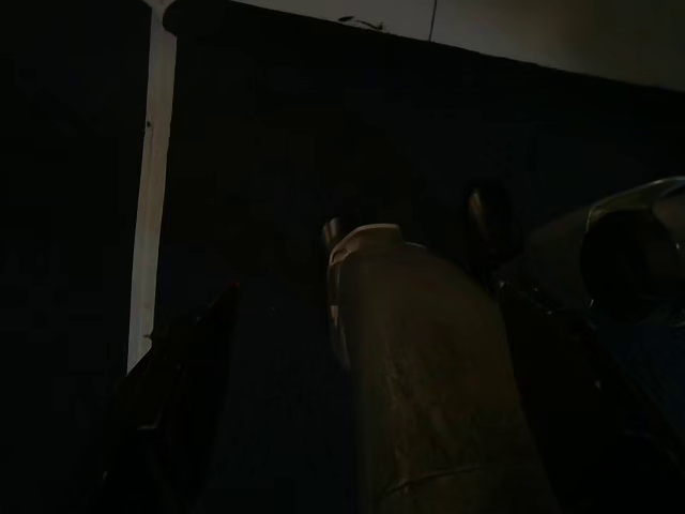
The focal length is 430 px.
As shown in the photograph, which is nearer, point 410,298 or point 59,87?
point 410,298

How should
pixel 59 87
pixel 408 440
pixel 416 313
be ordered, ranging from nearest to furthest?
1. pixel 408 440
2. pixel 416 313
3. pixel 59 87

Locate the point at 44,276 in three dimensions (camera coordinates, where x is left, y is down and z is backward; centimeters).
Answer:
(37.5, 2.4, -53.2)

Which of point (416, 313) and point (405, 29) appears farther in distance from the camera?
point (405, 29)

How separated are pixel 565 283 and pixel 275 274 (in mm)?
353

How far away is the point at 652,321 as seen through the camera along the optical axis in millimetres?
307

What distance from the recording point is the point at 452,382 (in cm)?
10.8

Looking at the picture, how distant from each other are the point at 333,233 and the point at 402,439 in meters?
0.482

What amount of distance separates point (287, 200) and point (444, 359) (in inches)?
19.13

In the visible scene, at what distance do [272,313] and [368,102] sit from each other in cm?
31.6

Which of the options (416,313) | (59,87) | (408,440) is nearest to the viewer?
(408,440)

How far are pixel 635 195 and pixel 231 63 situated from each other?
19.00 inches

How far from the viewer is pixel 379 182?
0.594 m

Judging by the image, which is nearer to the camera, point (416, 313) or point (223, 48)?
point (416, 313)

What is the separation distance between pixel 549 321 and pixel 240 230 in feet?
1.712

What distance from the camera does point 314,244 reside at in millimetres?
587

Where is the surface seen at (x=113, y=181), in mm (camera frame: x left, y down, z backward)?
(291, -97, -541)

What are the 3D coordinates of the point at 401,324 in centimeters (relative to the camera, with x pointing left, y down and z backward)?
(-1.8, 2.1, -13.4)

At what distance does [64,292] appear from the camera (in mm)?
538

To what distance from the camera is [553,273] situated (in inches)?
15.71

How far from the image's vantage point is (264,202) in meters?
0.575

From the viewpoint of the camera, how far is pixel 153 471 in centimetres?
6.6

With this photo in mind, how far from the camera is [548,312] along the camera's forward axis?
85 millimetres
